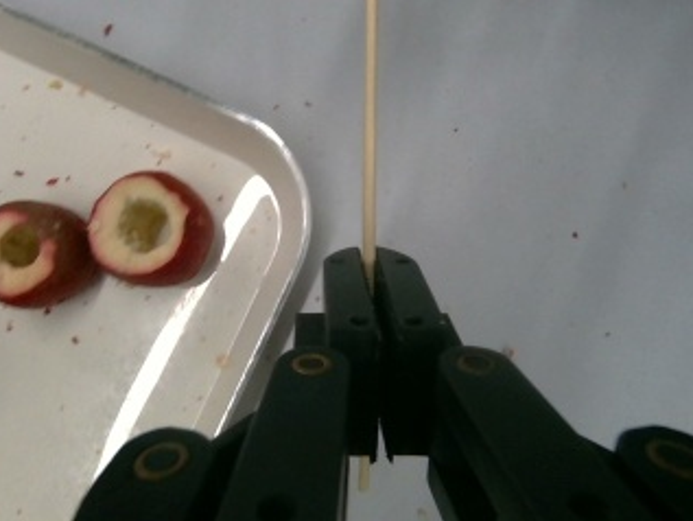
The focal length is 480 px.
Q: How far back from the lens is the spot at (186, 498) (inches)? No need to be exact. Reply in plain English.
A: The distance between the lens and the spot at (186, 498) is 2 in.
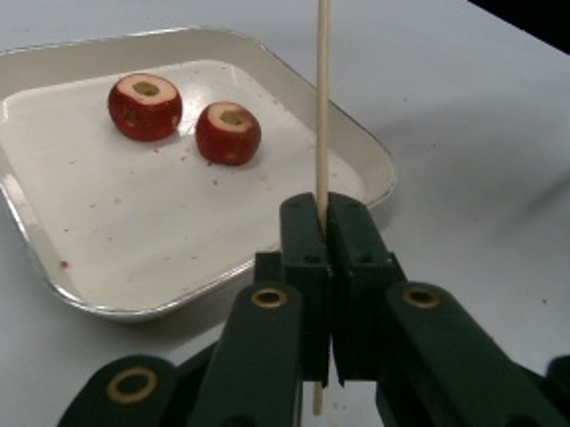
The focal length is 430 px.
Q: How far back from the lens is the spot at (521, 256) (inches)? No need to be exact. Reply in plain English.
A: The distance between the lens and the spot at (521, 256) is 8 in.
